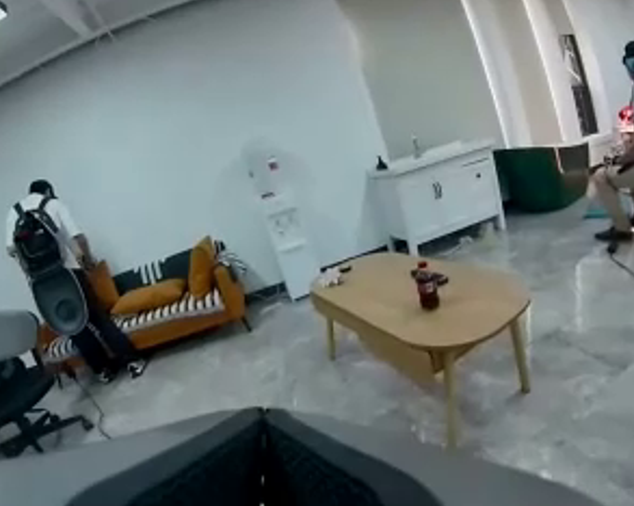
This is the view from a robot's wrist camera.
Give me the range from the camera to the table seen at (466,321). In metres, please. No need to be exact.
0.93 metres

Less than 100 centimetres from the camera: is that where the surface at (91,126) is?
No

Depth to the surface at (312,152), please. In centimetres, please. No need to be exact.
280 centimetres

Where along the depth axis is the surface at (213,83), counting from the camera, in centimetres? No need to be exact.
250 centimetres

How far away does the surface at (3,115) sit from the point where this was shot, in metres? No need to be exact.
2.06 metres

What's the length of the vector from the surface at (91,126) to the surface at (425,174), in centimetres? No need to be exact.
283 centimetres

